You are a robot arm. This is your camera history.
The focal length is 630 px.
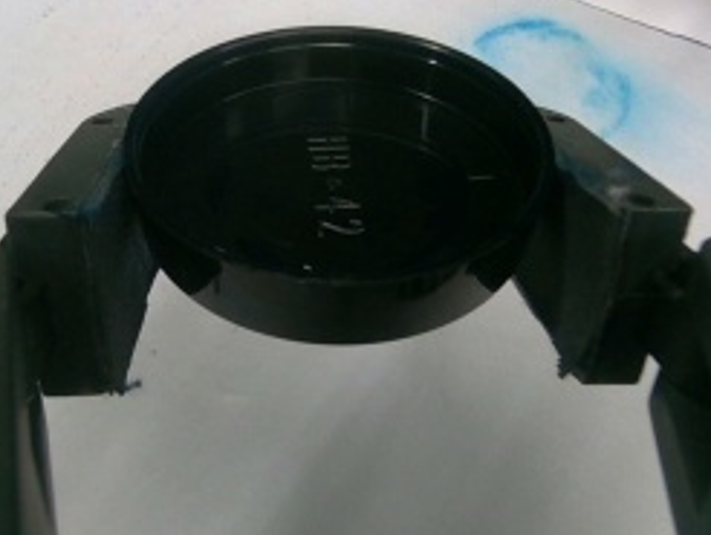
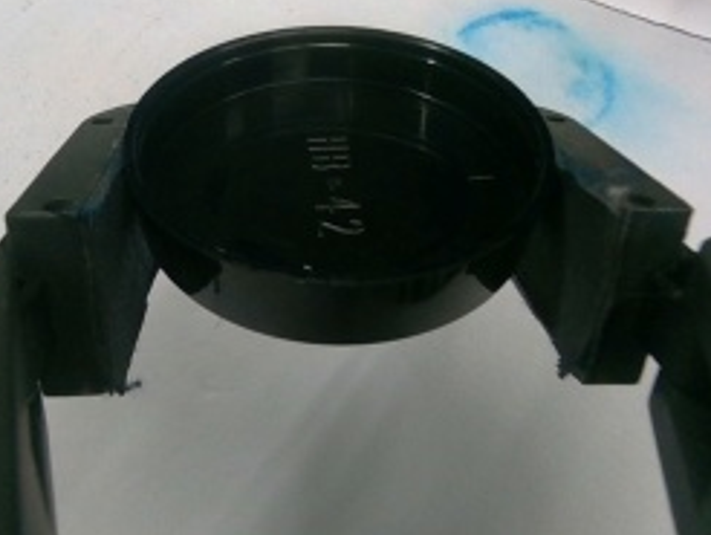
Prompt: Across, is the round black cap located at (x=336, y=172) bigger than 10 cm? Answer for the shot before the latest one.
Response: no

